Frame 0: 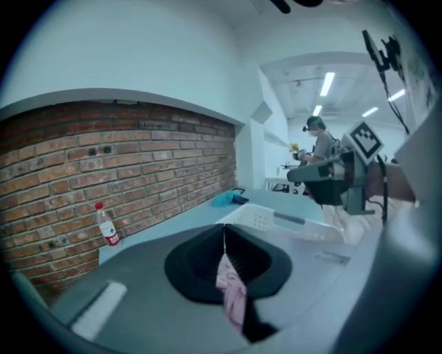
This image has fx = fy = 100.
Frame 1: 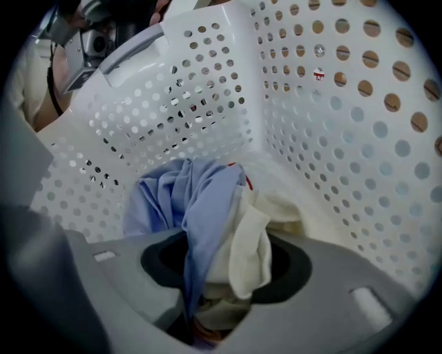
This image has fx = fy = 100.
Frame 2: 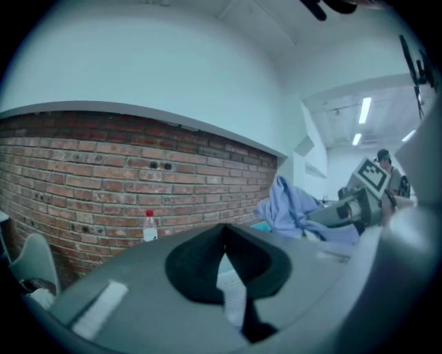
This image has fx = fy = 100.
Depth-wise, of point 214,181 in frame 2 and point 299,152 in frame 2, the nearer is point 214,181 in frame 2.
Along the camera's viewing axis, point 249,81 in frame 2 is 0.685 m out.
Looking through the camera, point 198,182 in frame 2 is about 0.596 m away.
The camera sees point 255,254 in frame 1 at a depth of 0.072 m.
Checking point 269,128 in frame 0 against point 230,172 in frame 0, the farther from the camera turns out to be point 269,128 in frame 0.
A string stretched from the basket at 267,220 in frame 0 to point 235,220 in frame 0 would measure 0.088 m.
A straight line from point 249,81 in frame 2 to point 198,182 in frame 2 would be 0.889 m long.
